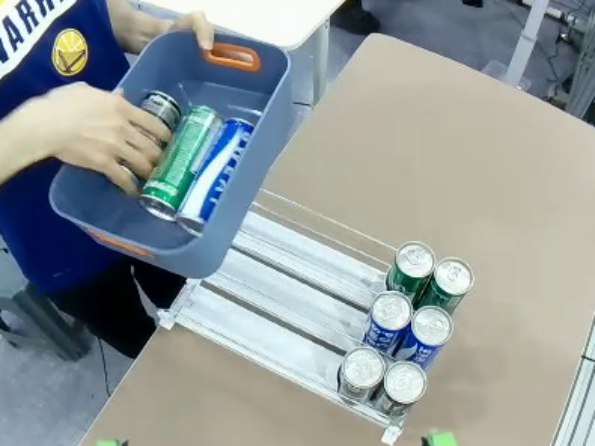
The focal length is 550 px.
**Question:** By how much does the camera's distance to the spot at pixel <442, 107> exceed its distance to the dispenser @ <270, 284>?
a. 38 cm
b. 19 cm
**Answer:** b

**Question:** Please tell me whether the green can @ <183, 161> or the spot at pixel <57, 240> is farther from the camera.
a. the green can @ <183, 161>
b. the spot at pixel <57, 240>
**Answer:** b

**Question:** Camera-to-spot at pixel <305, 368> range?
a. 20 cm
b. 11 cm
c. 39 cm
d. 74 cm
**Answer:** d

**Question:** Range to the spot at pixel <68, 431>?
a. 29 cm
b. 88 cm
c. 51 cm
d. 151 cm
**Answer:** d

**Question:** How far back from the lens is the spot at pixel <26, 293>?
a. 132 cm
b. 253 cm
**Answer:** a

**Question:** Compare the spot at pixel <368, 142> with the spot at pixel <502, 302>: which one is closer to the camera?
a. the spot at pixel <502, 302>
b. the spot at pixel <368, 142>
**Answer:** a

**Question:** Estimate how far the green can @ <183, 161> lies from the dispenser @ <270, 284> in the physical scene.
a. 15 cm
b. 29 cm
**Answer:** b

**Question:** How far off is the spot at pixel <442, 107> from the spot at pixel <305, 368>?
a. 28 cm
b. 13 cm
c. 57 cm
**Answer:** c

